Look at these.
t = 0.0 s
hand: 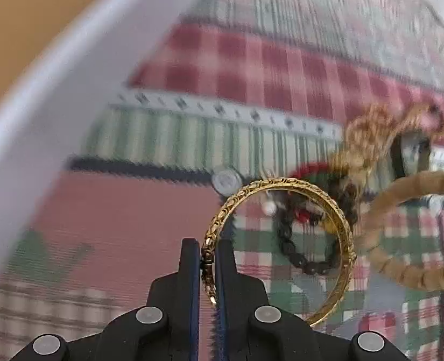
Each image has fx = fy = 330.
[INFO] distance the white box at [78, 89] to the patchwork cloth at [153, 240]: 115 mm
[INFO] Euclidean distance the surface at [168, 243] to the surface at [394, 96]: 306 mm
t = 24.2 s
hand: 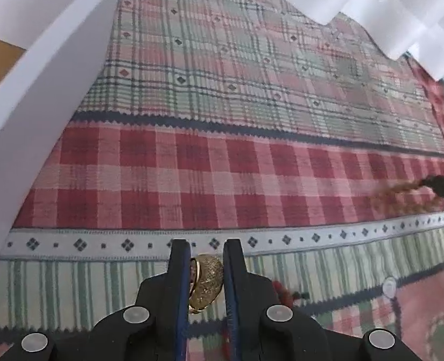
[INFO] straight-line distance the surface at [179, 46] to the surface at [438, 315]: 422 mm
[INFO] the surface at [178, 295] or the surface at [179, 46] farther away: The surface at [179, 46]
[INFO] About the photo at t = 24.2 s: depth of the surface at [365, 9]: 469 mm
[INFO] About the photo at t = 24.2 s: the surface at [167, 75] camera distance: 287 mm
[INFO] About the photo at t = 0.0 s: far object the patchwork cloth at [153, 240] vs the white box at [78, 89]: The patchwork cloth
